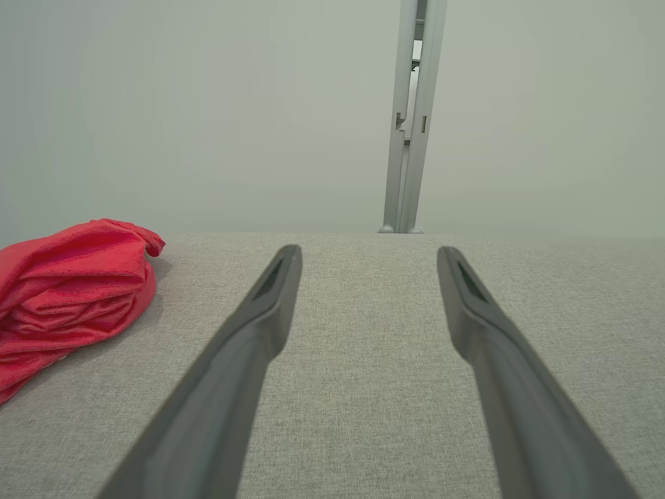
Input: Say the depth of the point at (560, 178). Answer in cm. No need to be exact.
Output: 73
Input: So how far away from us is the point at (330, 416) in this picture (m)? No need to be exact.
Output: 0.23
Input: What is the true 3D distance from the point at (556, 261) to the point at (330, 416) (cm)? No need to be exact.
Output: 35
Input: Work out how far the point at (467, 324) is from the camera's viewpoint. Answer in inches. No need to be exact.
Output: 3
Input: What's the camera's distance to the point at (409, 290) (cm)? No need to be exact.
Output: 35
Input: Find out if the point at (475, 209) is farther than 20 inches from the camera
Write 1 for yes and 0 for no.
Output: 1
